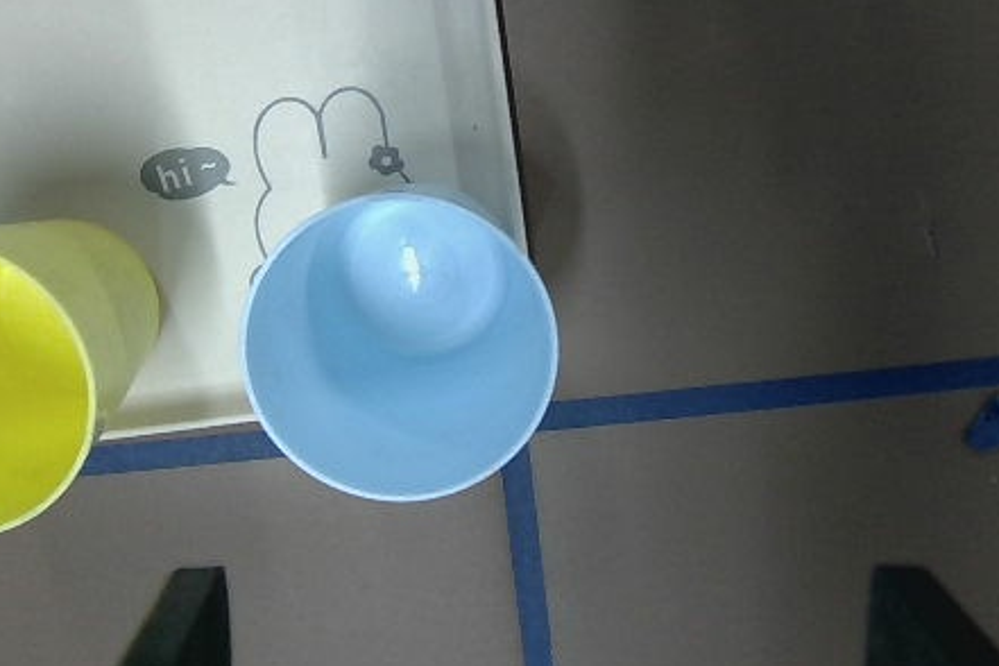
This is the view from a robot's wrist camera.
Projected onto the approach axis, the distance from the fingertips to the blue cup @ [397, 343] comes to 0.176 m.
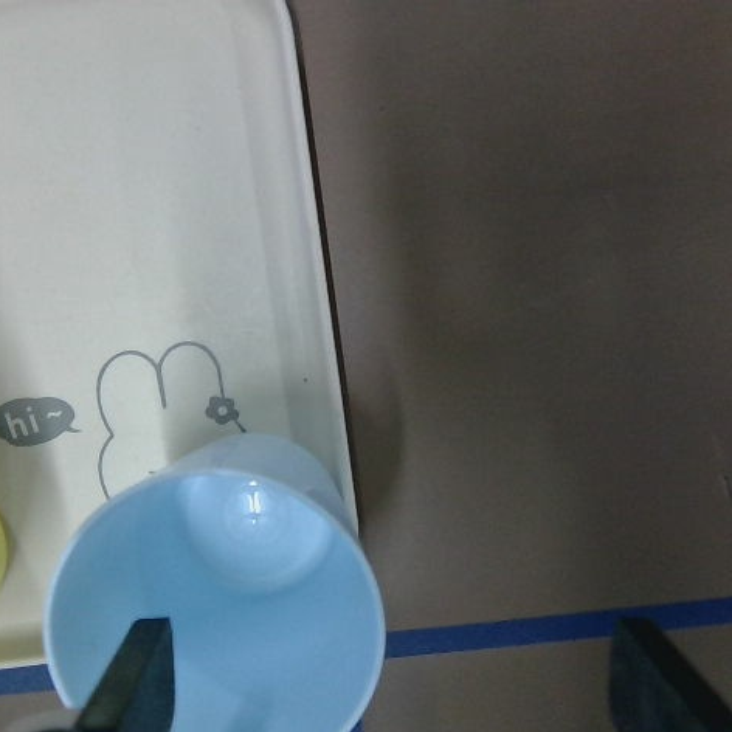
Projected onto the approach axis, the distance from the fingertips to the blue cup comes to 0.086 m.
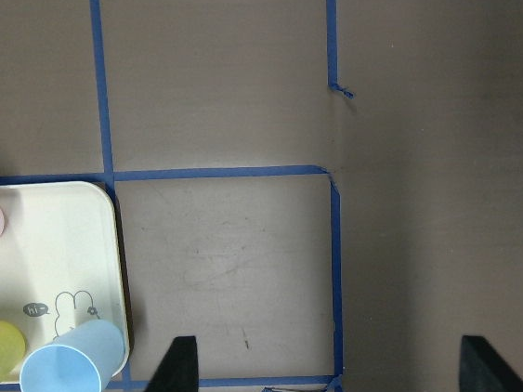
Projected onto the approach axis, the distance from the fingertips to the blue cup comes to 0.274 m.
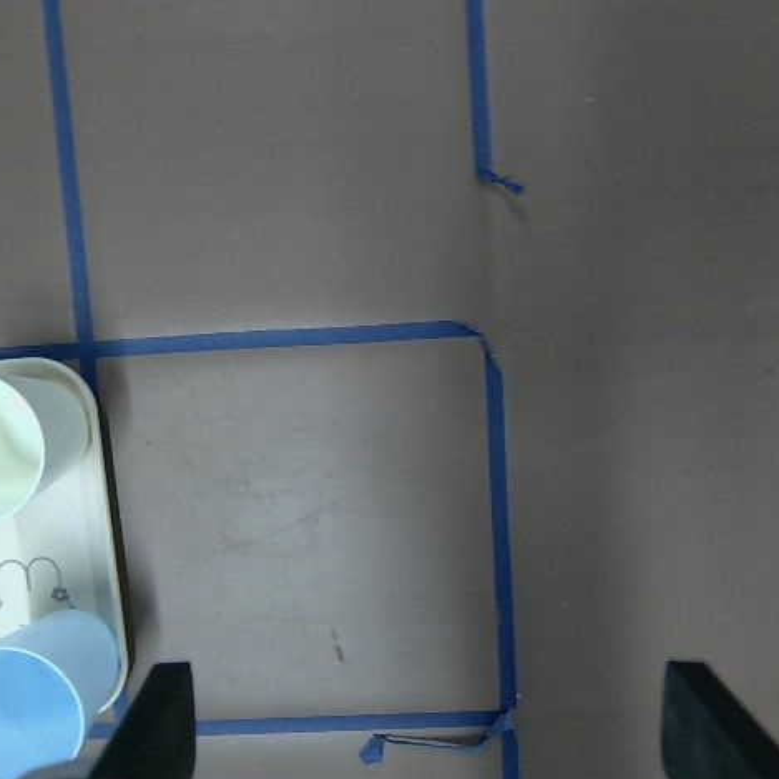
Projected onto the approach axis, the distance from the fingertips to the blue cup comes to 0.273 m.
